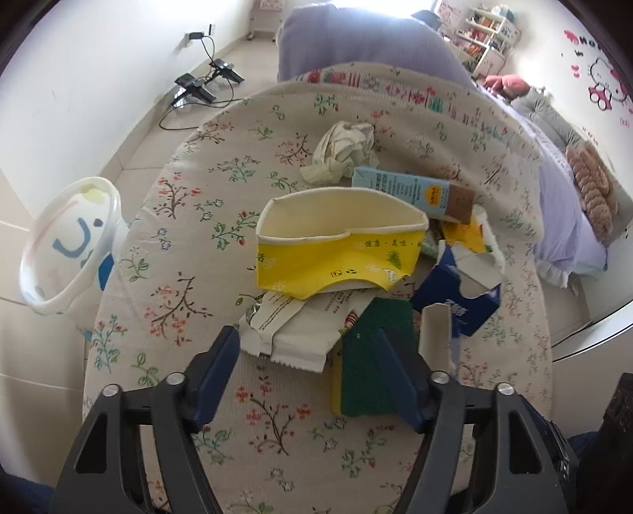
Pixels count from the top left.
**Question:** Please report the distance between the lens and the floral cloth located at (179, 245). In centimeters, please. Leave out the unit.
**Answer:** 19.0

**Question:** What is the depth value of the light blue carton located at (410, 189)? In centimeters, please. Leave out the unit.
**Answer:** 20.0

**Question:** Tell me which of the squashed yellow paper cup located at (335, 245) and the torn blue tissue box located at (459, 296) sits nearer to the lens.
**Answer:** squashed yellow paper cup

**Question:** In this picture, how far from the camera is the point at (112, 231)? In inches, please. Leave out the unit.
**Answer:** 7.5

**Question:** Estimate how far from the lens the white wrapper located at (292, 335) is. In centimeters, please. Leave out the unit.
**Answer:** 14.8

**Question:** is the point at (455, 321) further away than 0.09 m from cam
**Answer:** yes

